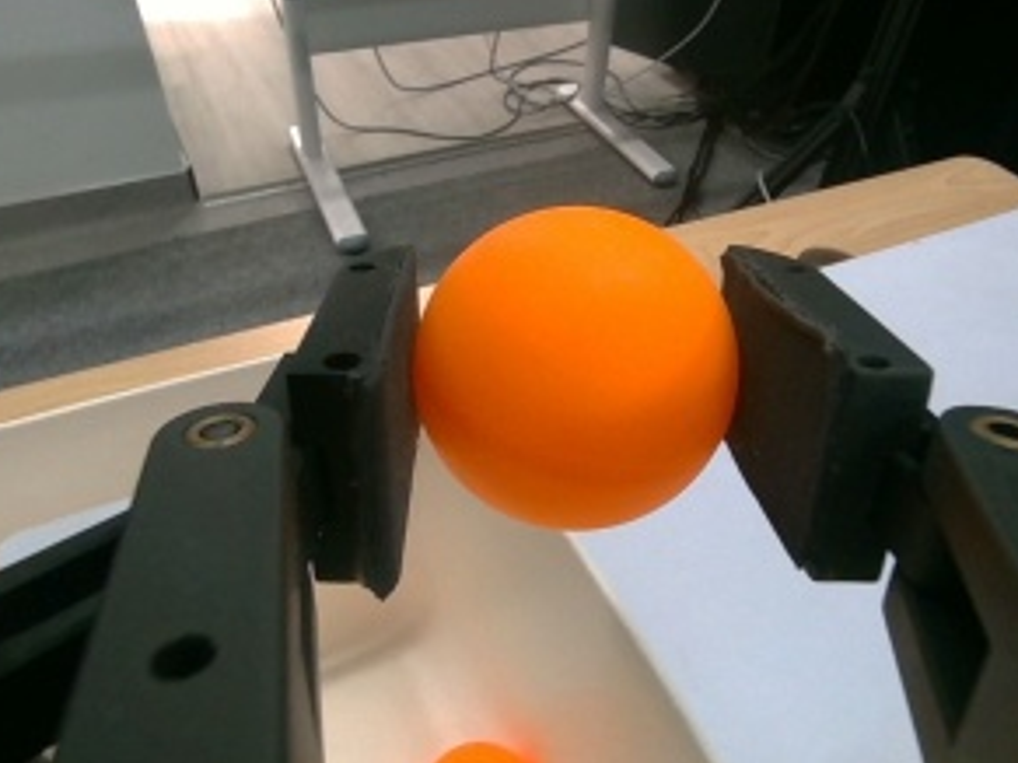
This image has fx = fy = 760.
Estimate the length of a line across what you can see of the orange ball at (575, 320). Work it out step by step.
Physical size ≈ 4.6 cm
Edge pixels: (575, 208), (575, 530)
Size in the image = 530 - 208 = 322 px
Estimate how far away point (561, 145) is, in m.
2.016
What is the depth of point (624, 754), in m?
0.173
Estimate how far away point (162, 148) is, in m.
1.624
